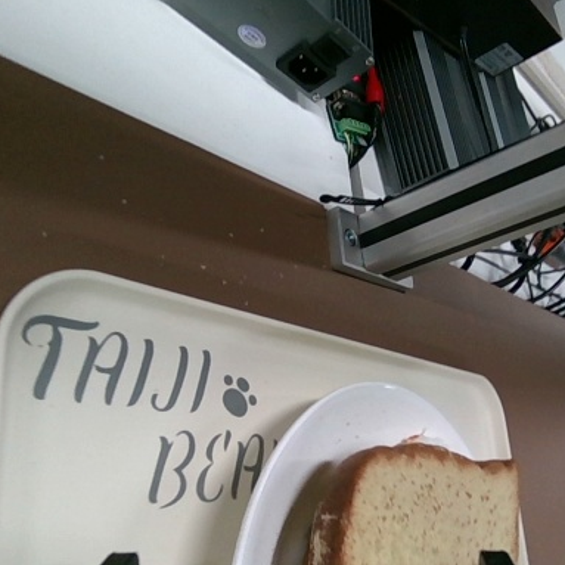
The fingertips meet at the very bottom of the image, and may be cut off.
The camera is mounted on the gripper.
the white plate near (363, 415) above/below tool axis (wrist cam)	1.5 cm up
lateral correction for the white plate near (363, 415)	right
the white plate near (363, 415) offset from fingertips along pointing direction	13.4 cm
